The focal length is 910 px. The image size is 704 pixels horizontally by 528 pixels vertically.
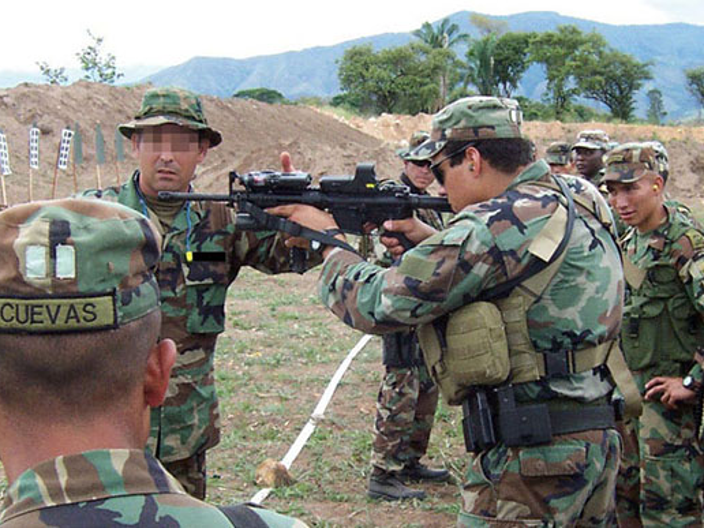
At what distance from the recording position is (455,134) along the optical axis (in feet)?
10.1

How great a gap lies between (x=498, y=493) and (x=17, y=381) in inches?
75.7

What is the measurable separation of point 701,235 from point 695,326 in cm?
48

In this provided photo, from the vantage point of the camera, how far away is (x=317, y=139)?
3736 cm

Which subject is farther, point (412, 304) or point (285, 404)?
point (285, 404)

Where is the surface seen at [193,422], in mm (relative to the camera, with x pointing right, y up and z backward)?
(-634, -636, -3722)

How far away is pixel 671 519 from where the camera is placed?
14.2 ft

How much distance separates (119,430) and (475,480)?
72.5 inches

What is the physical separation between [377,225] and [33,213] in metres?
2.12

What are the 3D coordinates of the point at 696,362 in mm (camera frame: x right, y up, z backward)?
(1641, -468, -4224)

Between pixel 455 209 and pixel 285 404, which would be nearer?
pixel 455 209

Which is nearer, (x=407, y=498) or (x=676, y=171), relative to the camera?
(x=407, y=498)

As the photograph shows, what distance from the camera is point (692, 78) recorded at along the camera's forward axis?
3062 inches

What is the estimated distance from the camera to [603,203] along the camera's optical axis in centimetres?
326

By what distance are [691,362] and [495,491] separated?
1.93m

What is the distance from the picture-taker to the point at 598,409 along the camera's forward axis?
302cm

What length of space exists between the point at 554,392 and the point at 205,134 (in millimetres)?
1890

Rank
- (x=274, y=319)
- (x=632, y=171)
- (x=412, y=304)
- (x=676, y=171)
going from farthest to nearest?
(x=676, y=171) → (x=274, y=319) → (x=632, y=171) → (x=412, y=304)

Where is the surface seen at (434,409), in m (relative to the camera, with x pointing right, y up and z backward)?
(0.52, -0.91, -5.67)

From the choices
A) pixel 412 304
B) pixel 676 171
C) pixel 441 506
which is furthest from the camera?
pixel 676 171

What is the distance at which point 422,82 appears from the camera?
67235mm

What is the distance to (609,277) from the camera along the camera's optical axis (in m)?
3.04

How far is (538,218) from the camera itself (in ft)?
9.48
